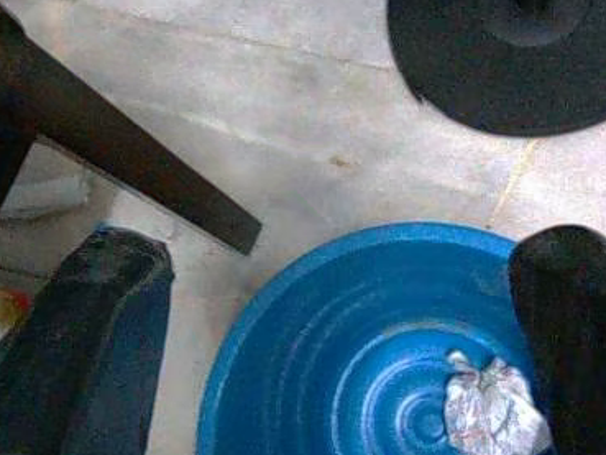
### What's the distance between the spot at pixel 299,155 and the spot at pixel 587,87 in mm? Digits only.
286

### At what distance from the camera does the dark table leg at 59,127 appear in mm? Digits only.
357

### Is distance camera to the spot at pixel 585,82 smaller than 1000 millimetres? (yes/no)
yes

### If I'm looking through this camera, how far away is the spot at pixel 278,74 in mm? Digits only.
722

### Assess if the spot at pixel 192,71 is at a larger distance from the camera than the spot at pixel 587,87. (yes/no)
yes

